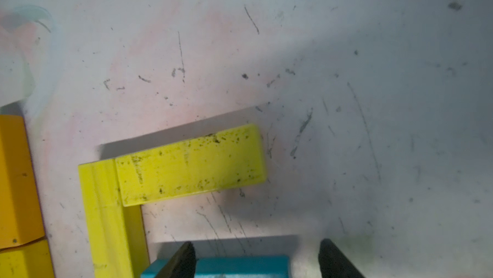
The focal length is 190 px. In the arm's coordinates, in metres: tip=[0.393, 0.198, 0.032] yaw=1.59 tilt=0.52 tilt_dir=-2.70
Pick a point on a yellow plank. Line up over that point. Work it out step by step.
Yellow plank: pixel (220, 160)
Where the gripper would land: (260, 230)
Error right in the image ~ -0.020 m
Error up in the image ~ 0.041 m
Image right, in the arm's axes = (cos(yaw), sin(yaw)) = (cos(1.59), sin(1.59)) = (-0.019, 1.000)
Image up, in the arm's axes = (-sin(yaw), cos(yaw)) = (-1.000, -0.019)
Move = error right * image right + error up * image up = -0.020 * (-0.019, 1.000) + 0.041 * (-1.000, -0.019) = (-0.041, -0.021) m
New position = tip + move = (0.393, 0.198) + (-0.041, -0.021) = (0.352, 0.177) m
Length of the move = sqrt((-0.041)**2 + (-0.021)**2) = 0.046 m
Lined up already (within 0.02 m)? 0.046 >= 0.02, so no
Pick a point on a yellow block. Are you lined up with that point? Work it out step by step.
Yellow block: pixel (115, 228)
Where the gripper would land: (260, 230)
Error right in the image ~ -0.090 m
Error up in the image ~ 0.000 m
Image right, in the arm's axes = (cos(yaw), sin(yaw)) = (cos(1.59), sin(1.59)) = (-0.019, 1.000)
Image up, in the arm's axes = (-sin(yaw), cos(yaw)) = (-1.000, -0.019)
Move = error right * image right + error up * image up = -0.090 * (-0.019, 1.000) + 0.000 * (-1.000, -0.019) = (0.002, -0.090) m
New position = tip + move = (0.393, 0.198) + (0.002, -0.090) = (0.395, 0.108) m
Length of the move = sqrt(0.002**2 + (-0.090)**2) = 0.090 m
Lined up (within 0.02 m)? 0.090 >= 0.02, so no
